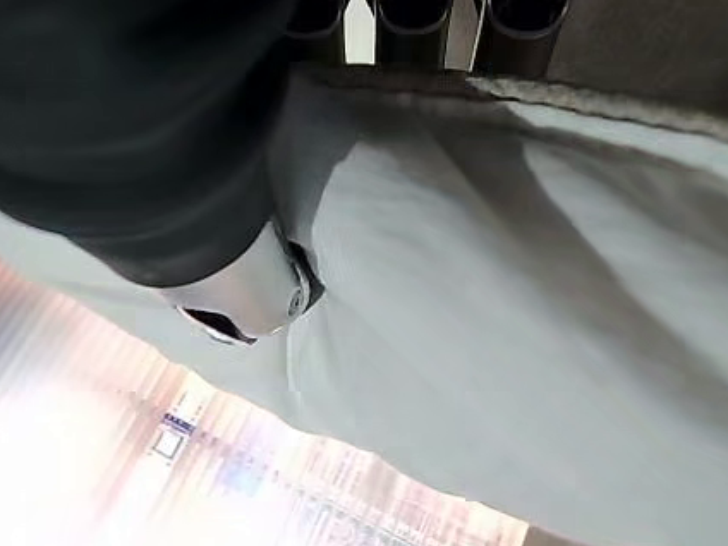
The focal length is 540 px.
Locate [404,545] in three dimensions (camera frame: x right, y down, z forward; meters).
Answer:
(0.131, 0.907, 1.810)

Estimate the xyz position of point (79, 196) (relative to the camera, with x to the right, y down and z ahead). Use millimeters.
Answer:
(-44, -12, 82)

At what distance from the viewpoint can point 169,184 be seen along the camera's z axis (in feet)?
0.27

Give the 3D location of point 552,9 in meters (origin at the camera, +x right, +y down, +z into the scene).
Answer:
(0.036, -0.051, 0.109)

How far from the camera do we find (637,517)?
0.12 meters

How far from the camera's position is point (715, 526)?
0.11 metres

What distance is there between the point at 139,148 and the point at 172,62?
0.55 inches

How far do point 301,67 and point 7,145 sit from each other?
0.05 meters

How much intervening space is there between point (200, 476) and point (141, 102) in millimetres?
1897

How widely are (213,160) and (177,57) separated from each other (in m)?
0.02

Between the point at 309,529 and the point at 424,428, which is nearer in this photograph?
the point at 424,428

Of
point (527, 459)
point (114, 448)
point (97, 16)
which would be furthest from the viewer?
point (114, 448)

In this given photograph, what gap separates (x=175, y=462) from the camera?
69.20 inches

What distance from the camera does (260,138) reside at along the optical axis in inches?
3.55

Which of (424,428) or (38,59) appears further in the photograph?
(424,428)

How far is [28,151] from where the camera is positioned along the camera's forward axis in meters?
0.07

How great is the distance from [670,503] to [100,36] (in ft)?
0.43

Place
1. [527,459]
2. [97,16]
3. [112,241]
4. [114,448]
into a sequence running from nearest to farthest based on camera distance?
[97,16], [112,241], [527,459], [114,448]

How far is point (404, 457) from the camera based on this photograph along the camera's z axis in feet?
0.49

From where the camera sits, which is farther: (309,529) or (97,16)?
(309,529)

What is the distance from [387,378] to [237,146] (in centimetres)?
6.8

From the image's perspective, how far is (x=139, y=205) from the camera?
0.09 meters

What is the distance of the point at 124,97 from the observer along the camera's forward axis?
0.230ft
